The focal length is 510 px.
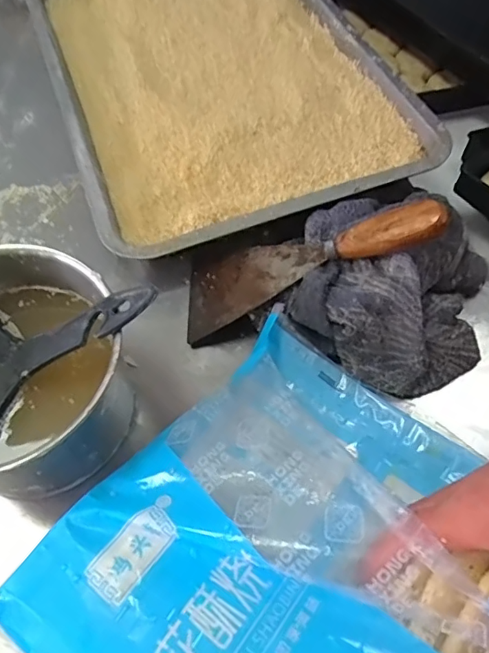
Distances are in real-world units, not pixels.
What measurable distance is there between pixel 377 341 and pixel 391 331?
0.013m

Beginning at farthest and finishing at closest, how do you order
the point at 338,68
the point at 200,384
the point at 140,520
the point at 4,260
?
the point at 338,68
the point at 200,384
the point at 4,260
the point at 140,520

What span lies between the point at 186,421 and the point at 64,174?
33.0 centimetres

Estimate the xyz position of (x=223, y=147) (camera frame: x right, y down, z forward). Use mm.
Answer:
(-21, -177, 507)

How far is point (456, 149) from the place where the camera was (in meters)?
0.683

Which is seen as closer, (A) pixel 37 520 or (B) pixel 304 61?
(A) pixel 37 520

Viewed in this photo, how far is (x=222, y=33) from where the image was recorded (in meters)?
0.620

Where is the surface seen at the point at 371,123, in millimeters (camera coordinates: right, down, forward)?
(129, -206, 521)

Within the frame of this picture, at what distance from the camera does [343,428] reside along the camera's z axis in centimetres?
38.5

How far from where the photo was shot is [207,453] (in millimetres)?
320

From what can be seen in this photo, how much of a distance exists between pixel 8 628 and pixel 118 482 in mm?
101

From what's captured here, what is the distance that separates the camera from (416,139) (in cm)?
50.8

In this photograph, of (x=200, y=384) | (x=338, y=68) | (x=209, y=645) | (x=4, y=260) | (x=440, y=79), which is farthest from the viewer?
(x=440, y=79)

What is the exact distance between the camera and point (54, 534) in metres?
0.305

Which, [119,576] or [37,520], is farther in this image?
[37,520]

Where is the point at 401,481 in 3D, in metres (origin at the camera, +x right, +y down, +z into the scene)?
(0.111, 0.110, 0.364)

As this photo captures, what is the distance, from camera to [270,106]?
1.770 ft

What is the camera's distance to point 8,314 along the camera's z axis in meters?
0.369

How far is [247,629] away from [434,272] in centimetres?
28.1

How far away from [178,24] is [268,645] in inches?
26.11

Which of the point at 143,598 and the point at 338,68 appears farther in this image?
the point at 338,68

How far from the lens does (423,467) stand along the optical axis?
0.363 m

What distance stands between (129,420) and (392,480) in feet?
0.659
